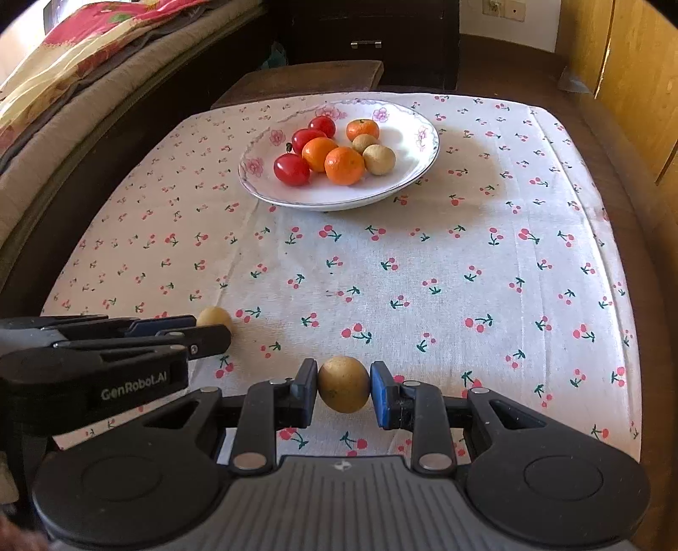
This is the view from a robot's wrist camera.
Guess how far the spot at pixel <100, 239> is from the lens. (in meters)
0.297 m

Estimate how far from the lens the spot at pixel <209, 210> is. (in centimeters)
28.9 cm

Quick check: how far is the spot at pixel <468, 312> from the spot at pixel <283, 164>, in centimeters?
19.8 cm

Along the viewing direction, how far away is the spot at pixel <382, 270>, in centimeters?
22.5 cm

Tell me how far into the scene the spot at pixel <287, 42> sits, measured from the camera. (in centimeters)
74.5 cm

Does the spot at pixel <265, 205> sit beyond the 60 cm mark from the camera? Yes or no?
no

